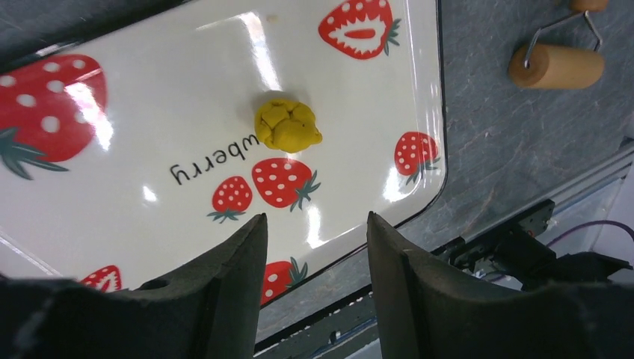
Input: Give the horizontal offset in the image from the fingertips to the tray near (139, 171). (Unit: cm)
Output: It's 12.2 cm left.
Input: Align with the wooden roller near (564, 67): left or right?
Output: Going by the photo, right.
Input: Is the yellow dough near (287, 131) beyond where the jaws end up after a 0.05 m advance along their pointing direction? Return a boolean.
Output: True
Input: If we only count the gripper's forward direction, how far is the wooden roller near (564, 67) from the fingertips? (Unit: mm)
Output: Something like 197 mm.
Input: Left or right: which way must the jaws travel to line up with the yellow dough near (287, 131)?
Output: Left, as far as I can tell.
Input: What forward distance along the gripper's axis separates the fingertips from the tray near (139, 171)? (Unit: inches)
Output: Close to 2.5 in.
